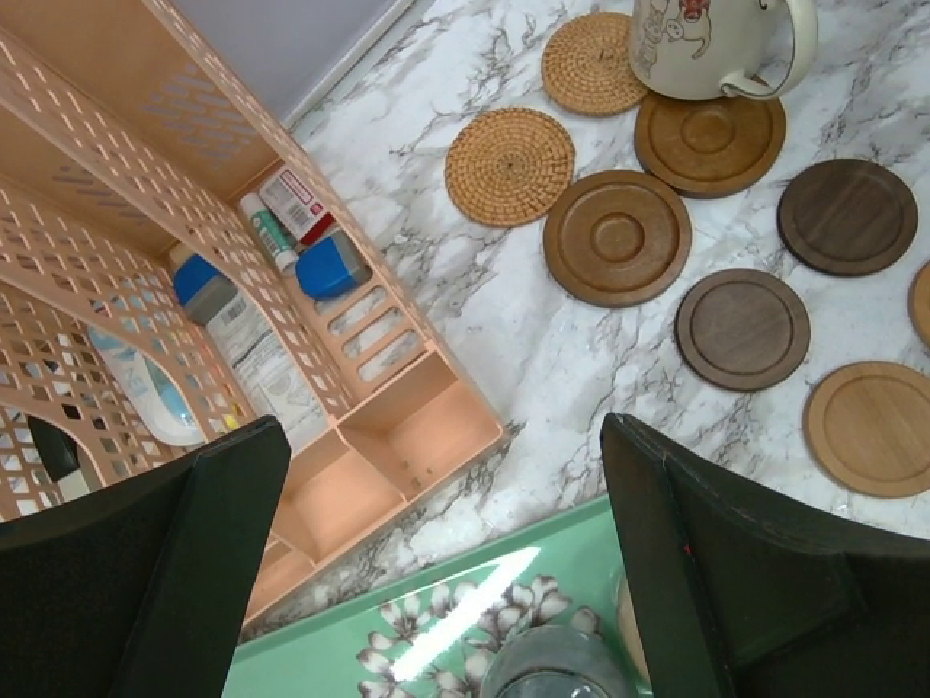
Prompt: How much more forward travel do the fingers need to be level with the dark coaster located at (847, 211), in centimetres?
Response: about 25.4 cm

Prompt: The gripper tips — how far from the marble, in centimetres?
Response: about 29.1 cm

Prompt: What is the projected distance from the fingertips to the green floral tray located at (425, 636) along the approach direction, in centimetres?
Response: about 2.5 cm

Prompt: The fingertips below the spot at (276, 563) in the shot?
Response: no

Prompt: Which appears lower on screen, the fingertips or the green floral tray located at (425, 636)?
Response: the green floral tray located at (425, 636)

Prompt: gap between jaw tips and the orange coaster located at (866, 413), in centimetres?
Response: about 35.2 cm

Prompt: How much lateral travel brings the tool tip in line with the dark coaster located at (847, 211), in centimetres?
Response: right 27.9 cm

